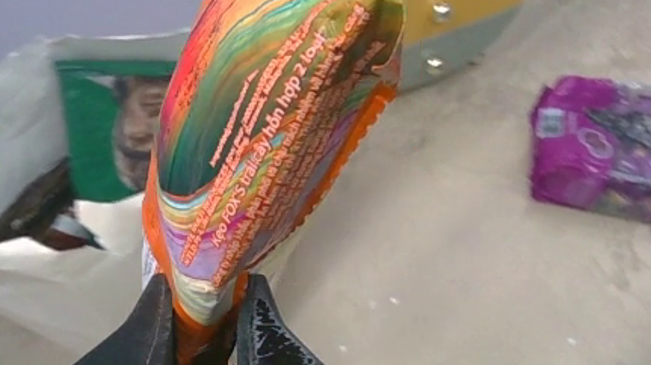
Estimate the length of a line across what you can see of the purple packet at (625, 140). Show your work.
Real size ≈ 14.1 cm
Edge pixels: (615, 214), (633, 84)
Size in pixels = √((633 − 615)² + (214 − 84)²) = 131 px
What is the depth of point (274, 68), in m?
0.097
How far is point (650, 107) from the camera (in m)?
0.590
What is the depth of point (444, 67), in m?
0.687
